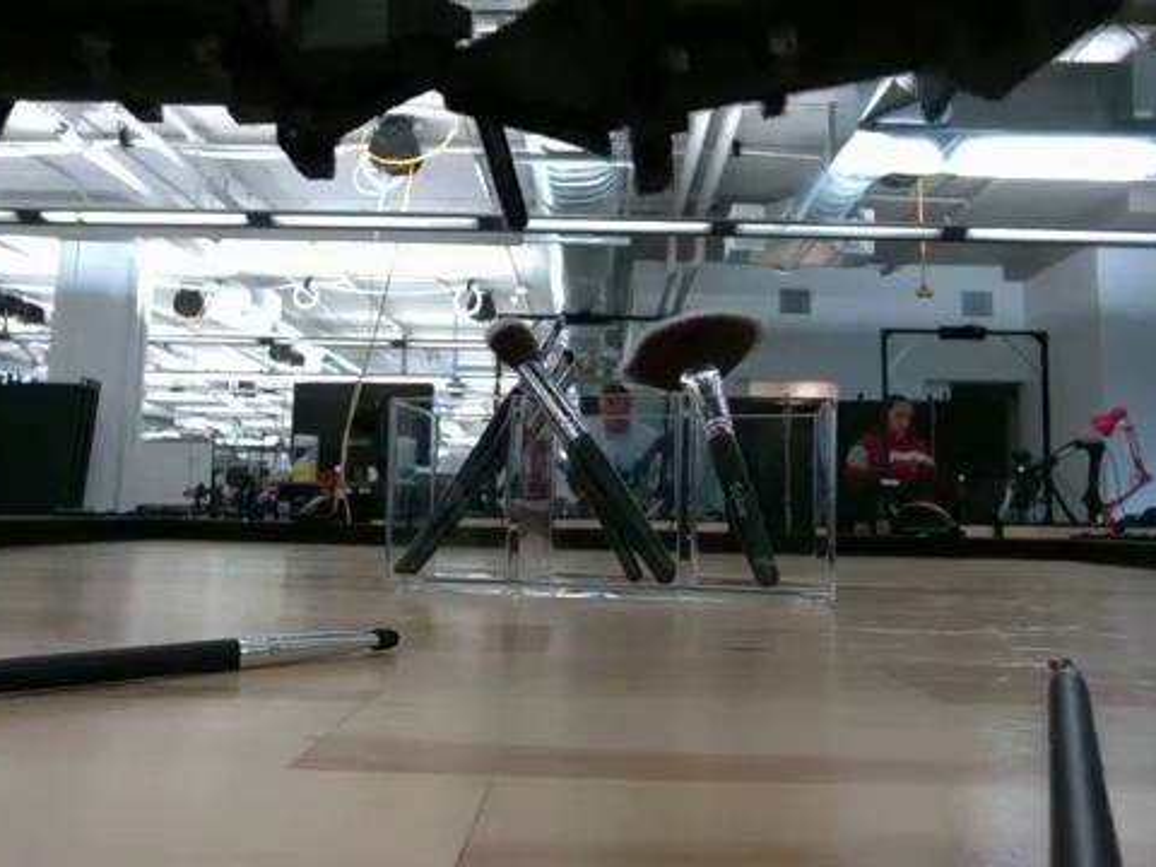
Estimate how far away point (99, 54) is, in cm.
29.7
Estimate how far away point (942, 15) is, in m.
0.30
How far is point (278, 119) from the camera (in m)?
0.38
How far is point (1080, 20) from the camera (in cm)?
30.3
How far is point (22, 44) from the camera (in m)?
0.30
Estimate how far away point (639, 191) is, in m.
0.41
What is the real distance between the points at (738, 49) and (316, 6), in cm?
16.4
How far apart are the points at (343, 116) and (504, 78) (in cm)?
8.1
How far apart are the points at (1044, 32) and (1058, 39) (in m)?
0.009
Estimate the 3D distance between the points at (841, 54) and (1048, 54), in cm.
9.2
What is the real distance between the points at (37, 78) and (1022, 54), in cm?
39.5
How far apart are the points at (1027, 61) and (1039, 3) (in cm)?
2.7
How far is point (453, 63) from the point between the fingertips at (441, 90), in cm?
1.5
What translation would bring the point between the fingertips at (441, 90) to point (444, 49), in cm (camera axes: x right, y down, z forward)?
0.1, -1.8, 0.1
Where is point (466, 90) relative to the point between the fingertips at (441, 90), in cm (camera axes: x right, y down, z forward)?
1.3, 0.6, -1.4
